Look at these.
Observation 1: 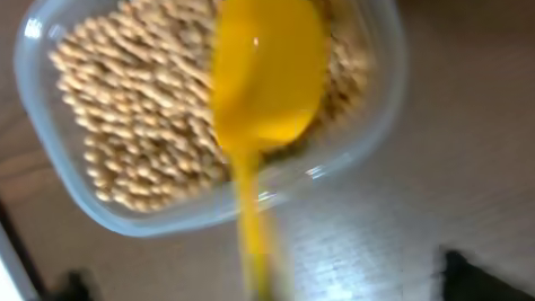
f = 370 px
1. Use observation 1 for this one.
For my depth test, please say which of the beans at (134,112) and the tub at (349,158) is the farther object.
The beans is further away.
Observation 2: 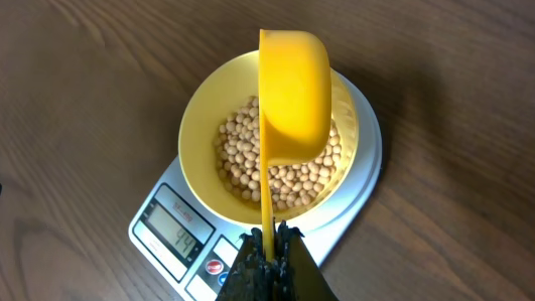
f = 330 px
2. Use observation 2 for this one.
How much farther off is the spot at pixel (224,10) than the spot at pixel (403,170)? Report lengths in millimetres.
That's about 95 millimeters.
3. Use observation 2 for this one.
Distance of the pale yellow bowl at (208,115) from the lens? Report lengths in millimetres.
242 millimeters from the camera.
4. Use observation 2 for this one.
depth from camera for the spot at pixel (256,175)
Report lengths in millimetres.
236 millimeters from the camera.
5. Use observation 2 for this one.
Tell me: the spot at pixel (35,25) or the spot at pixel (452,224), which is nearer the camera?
The spot at pixel (452,224) is closer to the camera.
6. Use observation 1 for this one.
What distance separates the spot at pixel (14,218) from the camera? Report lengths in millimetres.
Its depth is about 286 millimeters.
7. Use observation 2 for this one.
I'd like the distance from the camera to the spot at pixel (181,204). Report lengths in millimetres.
Maybe 279 millimeters.
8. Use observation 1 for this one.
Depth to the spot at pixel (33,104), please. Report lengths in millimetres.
It's roughly 168 millimeters from the lens.
